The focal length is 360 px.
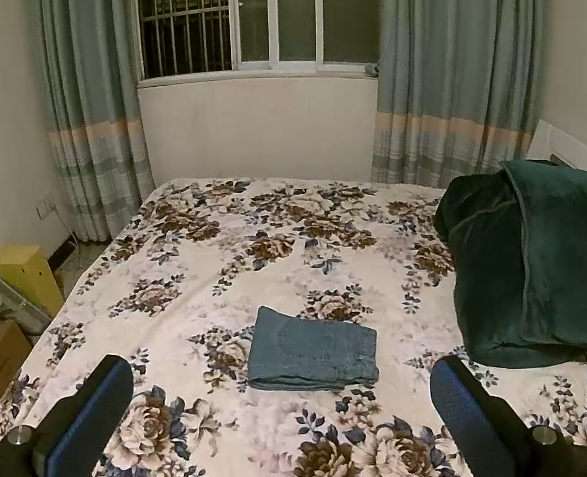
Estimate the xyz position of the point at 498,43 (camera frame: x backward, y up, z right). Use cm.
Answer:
(-132.9, 93.7, 98.5)

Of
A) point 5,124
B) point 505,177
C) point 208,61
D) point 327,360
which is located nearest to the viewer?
point 327,360

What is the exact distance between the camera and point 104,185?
1.77 metres

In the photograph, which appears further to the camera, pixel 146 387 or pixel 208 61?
pixel 208 61

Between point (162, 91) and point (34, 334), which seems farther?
point (162, 91)

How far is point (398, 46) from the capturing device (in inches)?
55.59

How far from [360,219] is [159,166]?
3.940 ft

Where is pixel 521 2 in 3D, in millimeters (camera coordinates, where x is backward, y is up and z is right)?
(-1169, 1123, 1086)

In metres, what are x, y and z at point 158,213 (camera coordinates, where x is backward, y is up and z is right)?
(-1.441, 0.110, -0.568)

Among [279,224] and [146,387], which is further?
[279,224]

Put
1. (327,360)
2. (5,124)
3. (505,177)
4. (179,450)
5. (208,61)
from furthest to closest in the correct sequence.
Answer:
1. (208,61)
2. (5,124)
3. (505,177)
4. (327,360)
5. (179,450)

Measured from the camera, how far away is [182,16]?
1664mm

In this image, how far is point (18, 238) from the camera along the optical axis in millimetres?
1506

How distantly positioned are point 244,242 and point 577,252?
1055mm

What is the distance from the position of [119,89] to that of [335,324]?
62.25 inches

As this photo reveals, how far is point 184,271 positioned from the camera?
109.4 centimetres

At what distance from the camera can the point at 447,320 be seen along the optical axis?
0.91 meters

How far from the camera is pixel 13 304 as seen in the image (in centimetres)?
117.8

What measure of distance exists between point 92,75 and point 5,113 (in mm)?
517

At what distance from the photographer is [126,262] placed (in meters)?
1.15

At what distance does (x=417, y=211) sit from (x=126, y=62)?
61.92 inches

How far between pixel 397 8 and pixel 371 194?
0.87 meters

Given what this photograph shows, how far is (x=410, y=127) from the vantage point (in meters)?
1.60
